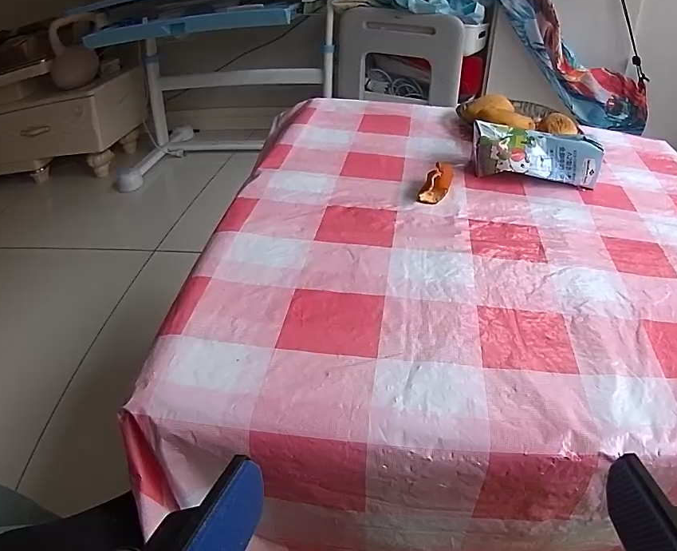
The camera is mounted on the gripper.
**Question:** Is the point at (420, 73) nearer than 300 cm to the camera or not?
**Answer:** yes

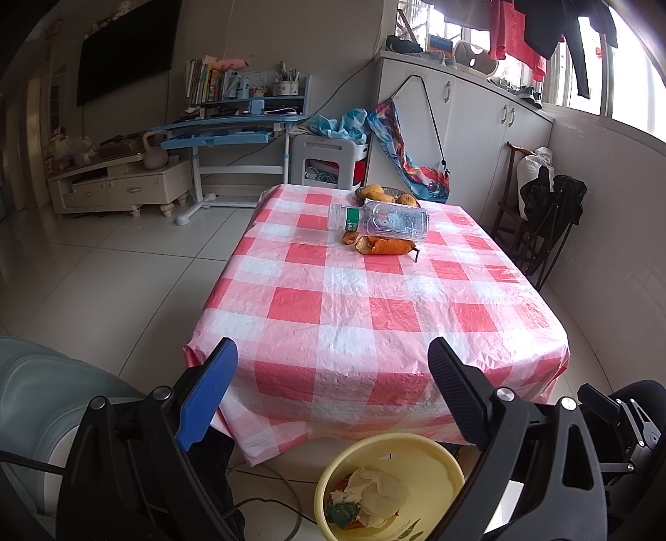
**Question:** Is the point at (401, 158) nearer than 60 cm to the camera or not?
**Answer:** no

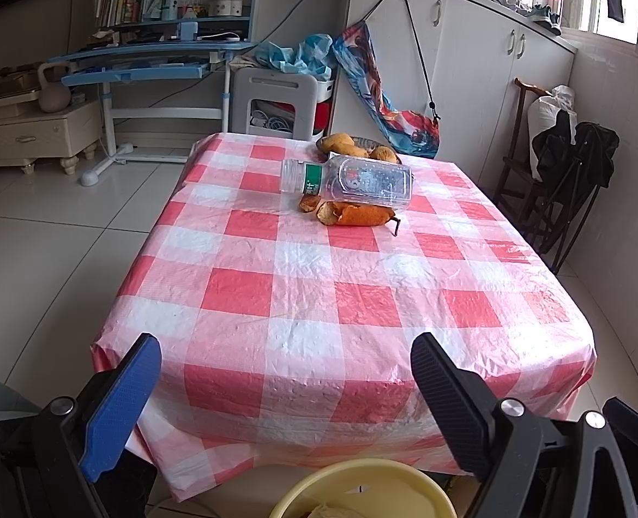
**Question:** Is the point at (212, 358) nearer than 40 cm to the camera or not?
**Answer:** yes

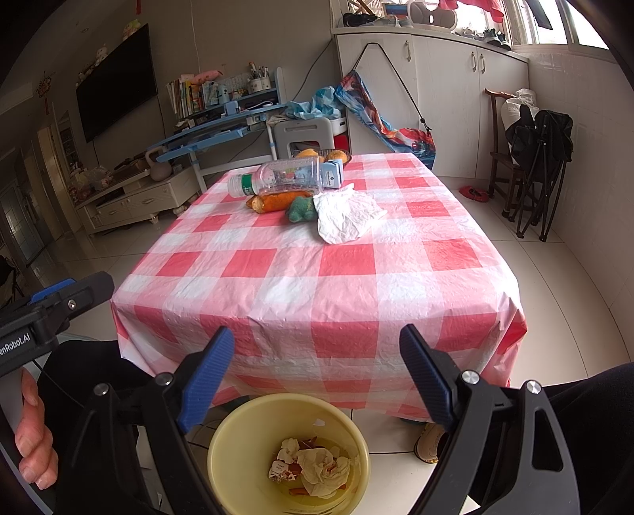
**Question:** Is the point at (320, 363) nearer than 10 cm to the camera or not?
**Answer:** no

